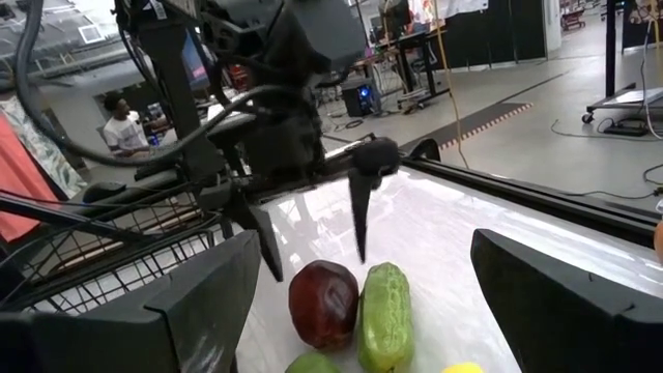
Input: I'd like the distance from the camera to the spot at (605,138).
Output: 2.51 meters
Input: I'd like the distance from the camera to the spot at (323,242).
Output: 0.50 meters
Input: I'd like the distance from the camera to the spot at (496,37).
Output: 5.32 meters
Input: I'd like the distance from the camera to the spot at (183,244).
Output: 0.64 meters
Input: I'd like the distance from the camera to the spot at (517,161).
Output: 2.60 meters
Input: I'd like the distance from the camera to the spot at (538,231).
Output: 0.37 meters
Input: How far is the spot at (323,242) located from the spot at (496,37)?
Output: 6.04 meters
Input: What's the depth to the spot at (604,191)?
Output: 1.93 meters
